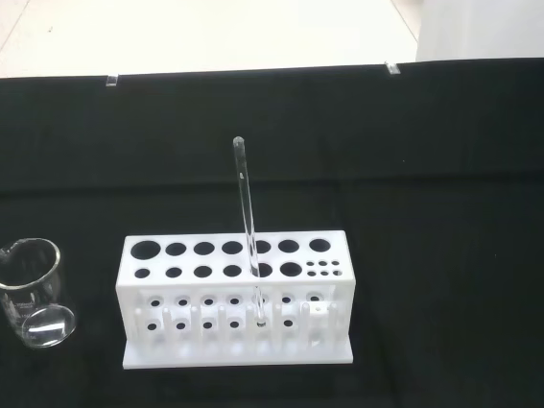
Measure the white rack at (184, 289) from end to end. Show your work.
Real size: about 22.6 cm
Edge pixels: (119, 302), (352, 296)
Apparent size = sqrt((352 - 119)^2 + (302 - 296)^2) = 233 px
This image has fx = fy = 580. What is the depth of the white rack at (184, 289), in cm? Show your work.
Depth = focal length * real size / apparent size = 580 * 22.6 / 233 = 56.3 cm
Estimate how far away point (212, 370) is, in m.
0.58
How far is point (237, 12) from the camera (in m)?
2.63
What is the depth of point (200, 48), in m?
2.38
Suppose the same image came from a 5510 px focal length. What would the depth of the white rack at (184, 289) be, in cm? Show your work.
Depth = focal length * real size / apparent size = 5510 * 22.6 / 233 = 534.4 cm
